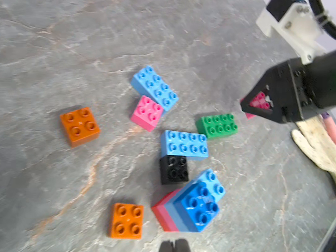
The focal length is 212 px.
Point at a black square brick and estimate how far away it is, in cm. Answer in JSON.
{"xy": [173, 169], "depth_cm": 26.7}
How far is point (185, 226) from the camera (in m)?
0.207
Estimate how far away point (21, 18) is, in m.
0.263
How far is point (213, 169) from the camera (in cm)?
31.9
